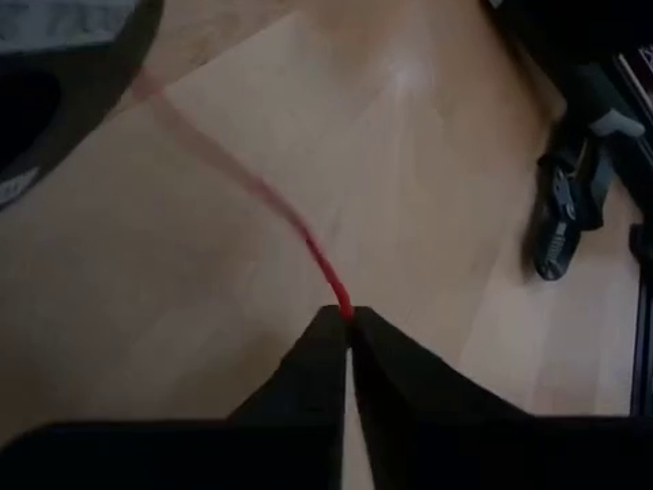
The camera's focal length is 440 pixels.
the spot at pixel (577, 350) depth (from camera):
21.5 cm
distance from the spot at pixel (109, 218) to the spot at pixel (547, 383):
18.3 cm
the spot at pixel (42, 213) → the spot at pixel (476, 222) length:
16.1 cm
